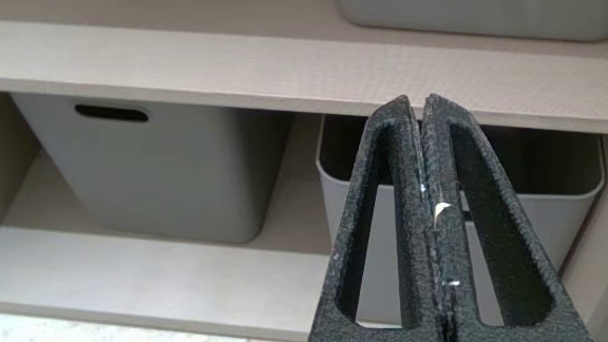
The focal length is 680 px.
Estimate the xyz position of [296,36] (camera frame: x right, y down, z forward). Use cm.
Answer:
(-0.7, -11.4, 56.8)

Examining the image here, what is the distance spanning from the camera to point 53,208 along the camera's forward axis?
980 millimetres

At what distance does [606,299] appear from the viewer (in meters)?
0.587

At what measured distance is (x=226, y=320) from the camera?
0.873 meters

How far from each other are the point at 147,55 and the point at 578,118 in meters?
0.349

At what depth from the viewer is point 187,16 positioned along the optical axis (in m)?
0.591

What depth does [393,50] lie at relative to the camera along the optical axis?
0.549 m

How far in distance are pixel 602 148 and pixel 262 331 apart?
48.3 centimetres

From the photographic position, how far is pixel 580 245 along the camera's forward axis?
65.5 centimetres

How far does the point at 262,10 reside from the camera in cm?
58.8

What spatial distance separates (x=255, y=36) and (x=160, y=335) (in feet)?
1.603

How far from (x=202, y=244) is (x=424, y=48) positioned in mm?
493

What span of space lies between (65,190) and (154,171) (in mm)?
251

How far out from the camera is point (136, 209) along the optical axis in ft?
2.916

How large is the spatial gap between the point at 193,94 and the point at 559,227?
0.355m

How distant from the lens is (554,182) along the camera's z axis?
671mm

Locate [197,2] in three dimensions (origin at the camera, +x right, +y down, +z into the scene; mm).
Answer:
(-94, -149, 599)

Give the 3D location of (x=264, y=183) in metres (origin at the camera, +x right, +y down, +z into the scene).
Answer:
(-0.052, 0.014, 0.902)
